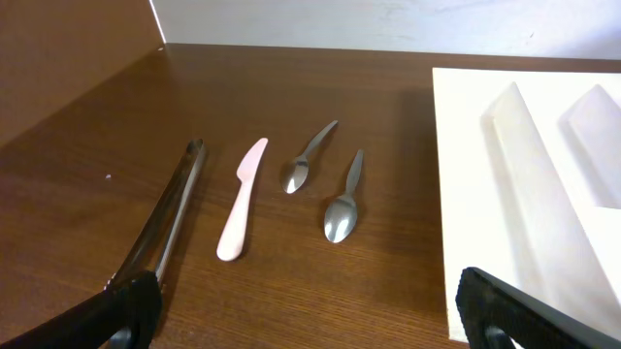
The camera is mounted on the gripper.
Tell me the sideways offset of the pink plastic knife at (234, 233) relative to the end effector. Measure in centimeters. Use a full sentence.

I need to move sideways to line up with the pink plastic knife at (234, 233), and the move is 6.8 centimeters to the left.

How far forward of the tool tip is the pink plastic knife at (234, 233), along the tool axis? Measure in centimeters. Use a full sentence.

To be level with the pink plastic knife at (234, 233), the gripper must still advance 15.8 centimeters.

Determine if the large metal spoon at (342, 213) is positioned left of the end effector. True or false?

False

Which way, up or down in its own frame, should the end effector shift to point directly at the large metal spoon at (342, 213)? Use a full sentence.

In the end effector's frame, the vertical direction toward the large metal spoon at (342, 213) is down.

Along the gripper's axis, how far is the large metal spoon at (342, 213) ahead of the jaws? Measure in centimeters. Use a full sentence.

The forward offset of the large metal spoon at (342, 213) from the gripper's fingertips along the gripper's axis is 16.1 centimeters.

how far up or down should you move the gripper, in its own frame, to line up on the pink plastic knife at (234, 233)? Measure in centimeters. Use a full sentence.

The up/down offset of the pink plastic knife at (234, 233) from the tool axis, in the gripper's frame, is 9.7 centimeters down.

